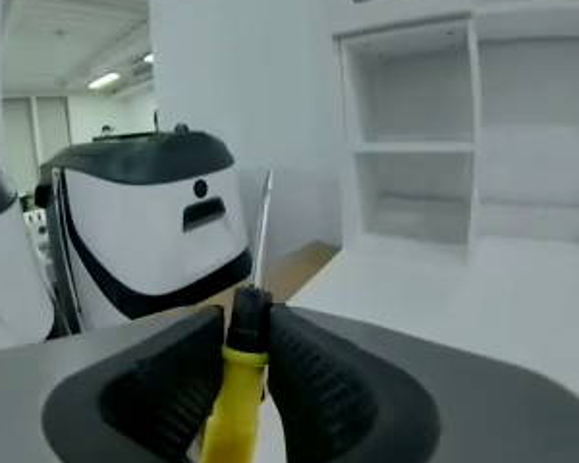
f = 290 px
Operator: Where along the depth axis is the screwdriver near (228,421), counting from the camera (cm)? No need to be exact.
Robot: ~12 cm.
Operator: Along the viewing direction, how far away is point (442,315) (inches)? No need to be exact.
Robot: ~20 in.
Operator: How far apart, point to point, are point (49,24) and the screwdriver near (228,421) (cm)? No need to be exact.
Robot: ~444 cm.
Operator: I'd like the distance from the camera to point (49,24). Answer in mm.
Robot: ~2255 mm.
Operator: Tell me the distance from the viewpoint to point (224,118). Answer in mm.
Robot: ~1196 mm.
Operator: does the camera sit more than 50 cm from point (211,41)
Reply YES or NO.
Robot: YES.
